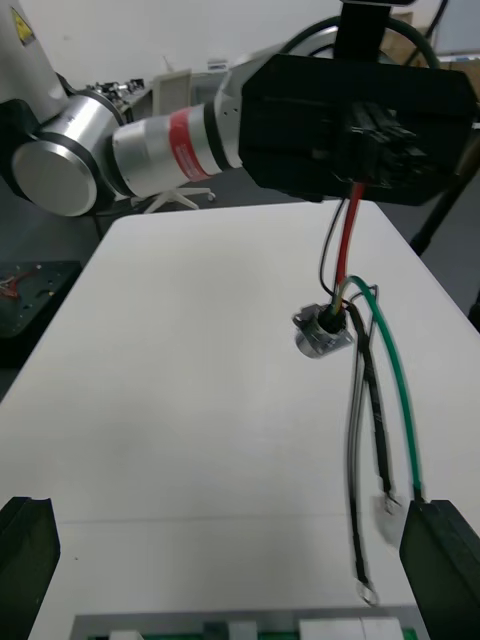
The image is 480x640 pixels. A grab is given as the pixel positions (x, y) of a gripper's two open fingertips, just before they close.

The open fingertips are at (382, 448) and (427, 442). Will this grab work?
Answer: Yes

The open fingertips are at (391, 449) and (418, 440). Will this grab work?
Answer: Yes

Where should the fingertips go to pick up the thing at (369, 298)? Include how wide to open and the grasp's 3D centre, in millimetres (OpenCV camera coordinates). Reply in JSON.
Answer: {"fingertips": [[388, 445], [420, 441]], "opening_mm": 37, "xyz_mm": [188, 136, 433]}

